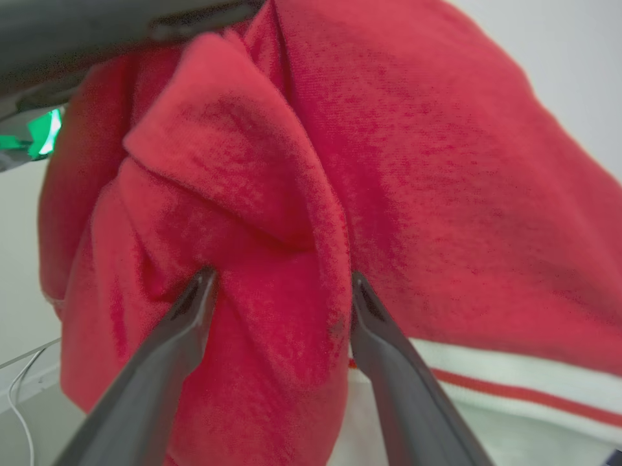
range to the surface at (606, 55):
43.5 centimeters
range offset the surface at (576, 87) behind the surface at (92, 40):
39.3 centimeters
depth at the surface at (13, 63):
6.6 centimeters
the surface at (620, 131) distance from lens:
44.7 centimeters
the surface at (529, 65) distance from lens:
49.1 centimeters
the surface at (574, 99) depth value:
47.0 centimeters
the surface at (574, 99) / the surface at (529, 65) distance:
7.9 centimeters
